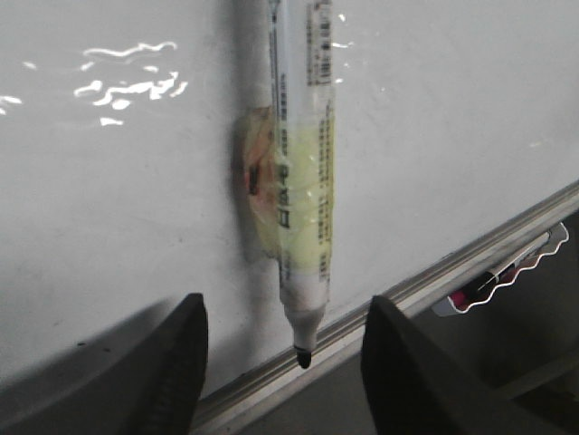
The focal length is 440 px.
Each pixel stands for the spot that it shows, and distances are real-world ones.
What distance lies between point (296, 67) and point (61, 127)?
0.187ft

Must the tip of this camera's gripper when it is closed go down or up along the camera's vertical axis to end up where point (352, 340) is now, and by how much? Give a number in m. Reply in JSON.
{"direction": "down", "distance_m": 0.027}

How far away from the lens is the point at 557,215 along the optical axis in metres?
0.271

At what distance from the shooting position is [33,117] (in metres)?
0.102

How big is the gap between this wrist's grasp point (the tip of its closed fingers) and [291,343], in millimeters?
62

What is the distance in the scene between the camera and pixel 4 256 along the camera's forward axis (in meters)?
0.107

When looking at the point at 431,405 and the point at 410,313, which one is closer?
the point at 431,405

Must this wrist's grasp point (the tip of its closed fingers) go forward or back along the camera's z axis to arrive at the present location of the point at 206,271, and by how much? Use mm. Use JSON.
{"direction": "forward", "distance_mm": 25}

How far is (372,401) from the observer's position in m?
0.108

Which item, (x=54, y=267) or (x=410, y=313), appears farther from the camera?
(x=410, y=313)

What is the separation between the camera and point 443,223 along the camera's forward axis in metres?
0.210

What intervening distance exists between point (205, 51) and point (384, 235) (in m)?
0.106

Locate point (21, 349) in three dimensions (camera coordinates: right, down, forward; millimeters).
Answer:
(-69, 38, 116)

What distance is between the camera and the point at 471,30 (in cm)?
18.0

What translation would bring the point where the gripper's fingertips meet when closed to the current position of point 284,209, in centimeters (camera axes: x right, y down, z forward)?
(-0.1, -3.0, 0.5)

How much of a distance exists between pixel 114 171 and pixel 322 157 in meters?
0.054

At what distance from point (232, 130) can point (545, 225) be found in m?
0.215

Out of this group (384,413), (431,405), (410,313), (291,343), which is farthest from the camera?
(410,313)

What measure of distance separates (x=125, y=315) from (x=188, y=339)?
1.90 inches

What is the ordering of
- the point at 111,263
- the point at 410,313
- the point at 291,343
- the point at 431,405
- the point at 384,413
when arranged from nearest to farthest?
the point at 431,405
the point at 384,413
the point at 111,263
the point at 291,343
the point at 410,313

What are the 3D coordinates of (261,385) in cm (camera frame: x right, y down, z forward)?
(-1.1, 6.9, 16.8)

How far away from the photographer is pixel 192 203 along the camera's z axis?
13.1 cm

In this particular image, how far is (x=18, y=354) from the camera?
0.116m

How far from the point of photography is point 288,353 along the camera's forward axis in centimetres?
17.4

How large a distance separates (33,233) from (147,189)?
2.8cm

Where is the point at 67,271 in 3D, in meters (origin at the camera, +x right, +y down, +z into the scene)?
(-0.058, 0.019, 0.116)

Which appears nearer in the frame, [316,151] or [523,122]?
[316,151]
